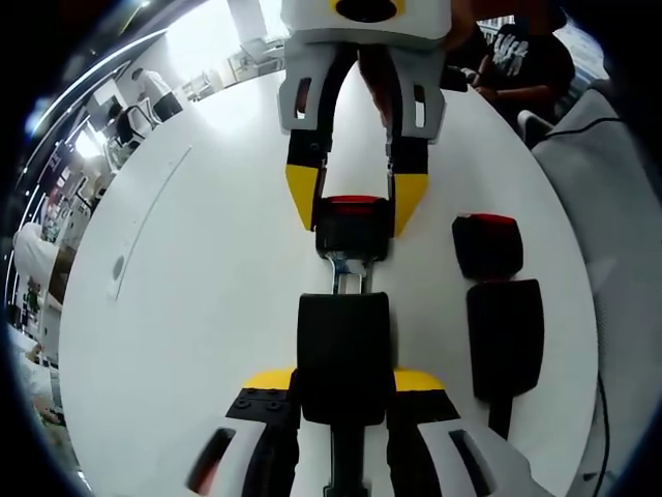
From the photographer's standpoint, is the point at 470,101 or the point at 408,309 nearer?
the point at 408,309

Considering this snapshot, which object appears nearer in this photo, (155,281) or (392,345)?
(392,345)

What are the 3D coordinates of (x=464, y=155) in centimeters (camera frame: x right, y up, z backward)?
(13.6, 11.8, -19.2)

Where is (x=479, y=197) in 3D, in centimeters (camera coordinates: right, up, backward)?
(12.8, 6.1, -16.7)

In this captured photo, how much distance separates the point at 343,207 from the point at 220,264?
4.51 inches

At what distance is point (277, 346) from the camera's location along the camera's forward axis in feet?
0.445

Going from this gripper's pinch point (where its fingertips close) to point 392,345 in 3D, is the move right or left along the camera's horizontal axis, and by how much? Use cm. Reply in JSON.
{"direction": "right", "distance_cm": 2.9}

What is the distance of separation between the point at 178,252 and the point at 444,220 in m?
0.254

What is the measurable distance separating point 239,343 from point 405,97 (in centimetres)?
19.4

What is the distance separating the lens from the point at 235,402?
66 millimetres

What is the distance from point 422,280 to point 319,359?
0.288 feet

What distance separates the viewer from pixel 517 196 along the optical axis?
0.164 meters

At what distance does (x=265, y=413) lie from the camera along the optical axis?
0.062 m

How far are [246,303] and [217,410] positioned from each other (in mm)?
89

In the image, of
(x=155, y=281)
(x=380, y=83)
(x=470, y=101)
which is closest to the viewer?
(x=380, y=83)

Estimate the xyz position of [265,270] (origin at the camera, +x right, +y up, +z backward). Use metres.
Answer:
(-0.058, -0.006, -0.160)

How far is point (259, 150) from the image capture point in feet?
0.760

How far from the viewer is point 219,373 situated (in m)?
0.130

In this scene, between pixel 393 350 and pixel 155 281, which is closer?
pixel 393 350

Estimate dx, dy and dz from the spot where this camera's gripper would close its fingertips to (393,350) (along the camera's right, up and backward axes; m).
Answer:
(0.029, 0.004, -0.011)

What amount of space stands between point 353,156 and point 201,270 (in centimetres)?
18.2

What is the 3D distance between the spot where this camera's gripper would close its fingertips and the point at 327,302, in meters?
0.041

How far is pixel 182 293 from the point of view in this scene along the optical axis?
16.1 centimetres

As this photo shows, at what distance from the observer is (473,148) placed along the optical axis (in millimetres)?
197

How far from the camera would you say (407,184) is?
12.1cm

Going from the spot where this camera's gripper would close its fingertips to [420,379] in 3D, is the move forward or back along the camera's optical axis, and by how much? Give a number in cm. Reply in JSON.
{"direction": "back", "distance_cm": 3.1}

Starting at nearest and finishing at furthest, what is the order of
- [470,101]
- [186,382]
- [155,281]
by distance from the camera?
[186,382], [155,281], [470,101]
